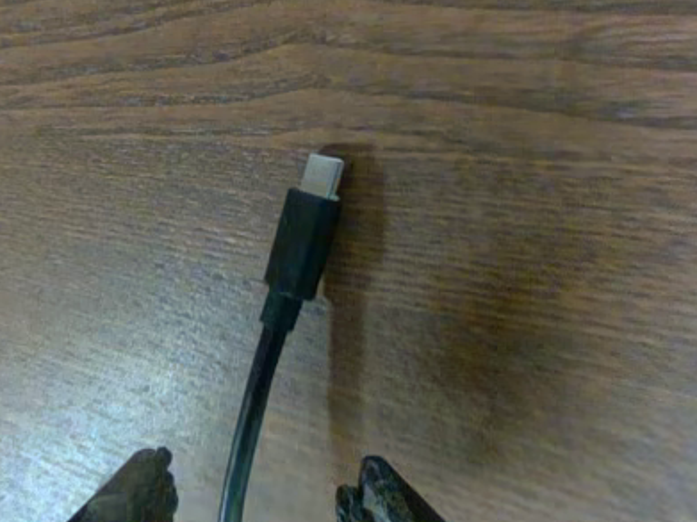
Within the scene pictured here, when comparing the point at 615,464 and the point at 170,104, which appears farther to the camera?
the point at 170,104

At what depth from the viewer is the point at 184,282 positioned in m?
0.13

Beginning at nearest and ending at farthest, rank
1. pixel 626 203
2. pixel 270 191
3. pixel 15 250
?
pixel 626 203, pixel 270 191, pixel 15 250

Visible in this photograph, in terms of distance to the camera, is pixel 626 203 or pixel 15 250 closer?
pixel 626 203

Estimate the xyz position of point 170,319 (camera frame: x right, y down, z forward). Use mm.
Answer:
(-42, 14, 133)

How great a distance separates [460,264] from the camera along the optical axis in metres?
0.10

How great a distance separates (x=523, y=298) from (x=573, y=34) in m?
0.04

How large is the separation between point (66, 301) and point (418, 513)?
0.380 ft

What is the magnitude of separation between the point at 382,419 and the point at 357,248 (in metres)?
0.03

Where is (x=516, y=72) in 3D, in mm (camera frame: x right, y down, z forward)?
(25, -29, 94)

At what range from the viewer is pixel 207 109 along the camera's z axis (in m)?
0.12

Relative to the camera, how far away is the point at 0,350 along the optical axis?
0.542 ft

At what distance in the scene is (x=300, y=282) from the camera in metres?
0.10

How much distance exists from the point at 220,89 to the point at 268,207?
2.6cm

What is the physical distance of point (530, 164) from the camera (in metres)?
0.10

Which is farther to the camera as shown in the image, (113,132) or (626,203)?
(113,132)

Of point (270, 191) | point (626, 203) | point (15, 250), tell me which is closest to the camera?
point (626, 203)

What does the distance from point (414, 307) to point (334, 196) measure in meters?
0.03

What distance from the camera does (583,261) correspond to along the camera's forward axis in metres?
0.10

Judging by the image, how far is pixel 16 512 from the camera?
17.7 cm

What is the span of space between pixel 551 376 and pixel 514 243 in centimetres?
2.3

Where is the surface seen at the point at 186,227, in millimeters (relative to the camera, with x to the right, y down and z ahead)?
(-36, -8, 126)

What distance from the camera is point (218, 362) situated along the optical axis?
0.13m
